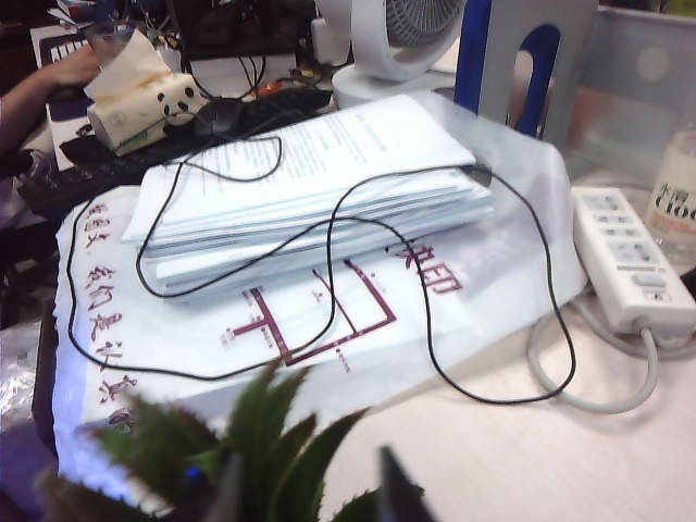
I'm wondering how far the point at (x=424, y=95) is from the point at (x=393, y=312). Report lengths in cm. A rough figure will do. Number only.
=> 36
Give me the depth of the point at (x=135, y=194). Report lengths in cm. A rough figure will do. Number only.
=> 55
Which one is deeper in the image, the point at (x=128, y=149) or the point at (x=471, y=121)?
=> point at (x=128, y=149)
